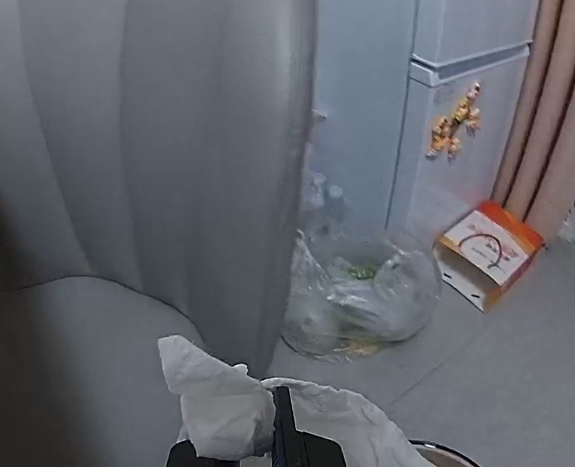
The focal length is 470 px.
<question>Is the crumpled white tissue at column 225, row 410 more than 5.3 inches from where the picture was taken? Reply YES or NO.</question>
<answer>NO</answer>
<question>Are the camera and the point at column 86, row 213 separated by more than 40 inches? Reply YES or NO.</question>
<answer>NO</answer>
<question>Which is nearer in depth, the grey padded chair at column 138, row 104 or the point at column 461, row 199?</question>
<answer>the grey padded chair at column 138, row 104</answer>
<question>what depth is the point at column 331, row 373 at
(Unit: inches)</question>
<answer>38.2 inches</answer>
<question>Need the farther of the point at column 568, row 429 and the point at column 99, row 459 from the camera.</question>
<answer>the point at column 568, row 429</answer>
